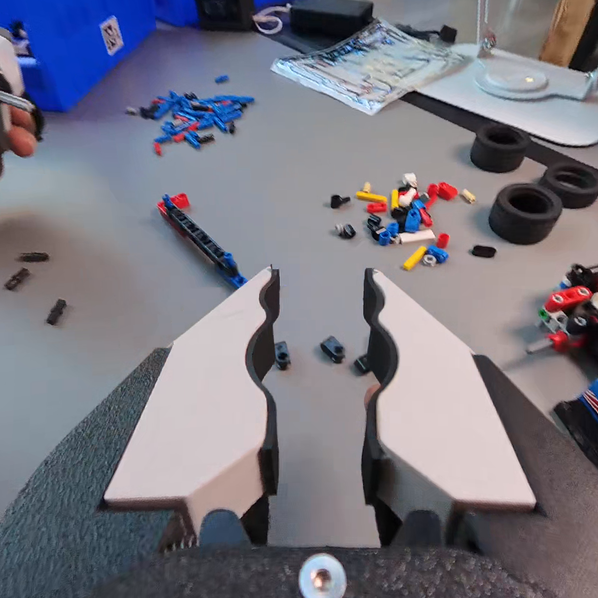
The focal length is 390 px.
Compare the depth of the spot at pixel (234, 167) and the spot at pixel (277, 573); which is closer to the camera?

the spot at pixel (277, 573)

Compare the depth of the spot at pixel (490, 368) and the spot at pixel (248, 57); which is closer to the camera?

the spot at pixel (490, 368)

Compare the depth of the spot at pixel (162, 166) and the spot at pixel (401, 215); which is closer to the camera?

the spot at pixel (401, 215)

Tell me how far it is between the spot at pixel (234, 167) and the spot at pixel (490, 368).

around 305 mm

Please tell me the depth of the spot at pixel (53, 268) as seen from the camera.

around 272 mm

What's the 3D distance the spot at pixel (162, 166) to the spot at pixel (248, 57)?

around 255 mm

